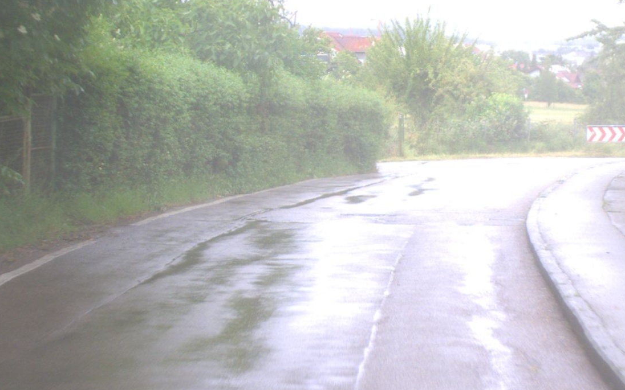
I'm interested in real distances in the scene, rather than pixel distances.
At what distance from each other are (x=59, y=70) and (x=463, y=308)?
7.49 m

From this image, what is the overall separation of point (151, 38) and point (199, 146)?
322 cm

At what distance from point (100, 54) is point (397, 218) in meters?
4.30

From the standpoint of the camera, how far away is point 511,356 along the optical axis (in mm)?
12071

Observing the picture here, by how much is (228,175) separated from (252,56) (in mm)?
2307

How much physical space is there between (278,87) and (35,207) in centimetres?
1105

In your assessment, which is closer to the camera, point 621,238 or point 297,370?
point 297,370

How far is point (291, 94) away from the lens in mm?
32774

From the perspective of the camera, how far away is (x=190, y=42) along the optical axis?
101ft

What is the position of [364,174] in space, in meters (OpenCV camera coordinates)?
(1.12, -0.43, 42.00)

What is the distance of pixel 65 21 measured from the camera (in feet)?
57.5

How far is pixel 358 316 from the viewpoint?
1415cm

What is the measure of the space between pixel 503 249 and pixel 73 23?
5.15 metres

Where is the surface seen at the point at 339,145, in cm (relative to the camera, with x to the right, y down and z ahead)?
(55, -99, 3952)

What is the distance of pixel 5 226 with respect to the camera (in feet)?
61.7

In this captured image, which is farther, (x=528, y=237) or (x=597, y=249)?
(x=528, y=237)

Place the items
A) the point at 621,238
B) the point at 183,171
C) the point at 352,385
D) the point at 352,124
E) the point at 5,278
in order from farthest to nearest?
the point at 352,124
the point at 183,171
the point at 621,238
the point at 5,278
the point at 352,385

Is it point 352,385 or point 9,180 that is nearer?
point 352,385

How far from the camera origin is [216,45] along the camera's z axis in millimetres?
30622

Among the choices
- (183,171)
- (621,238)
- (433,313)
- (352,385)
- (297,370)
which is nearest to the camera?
(352,385)

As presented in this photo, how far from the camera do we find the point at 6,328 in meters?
12.9

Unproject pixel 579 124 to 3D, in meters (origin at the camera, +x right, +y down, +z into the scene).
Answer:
(10.23, -2.68, 74.51)

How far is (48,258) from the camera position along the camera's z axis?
17.8 meters
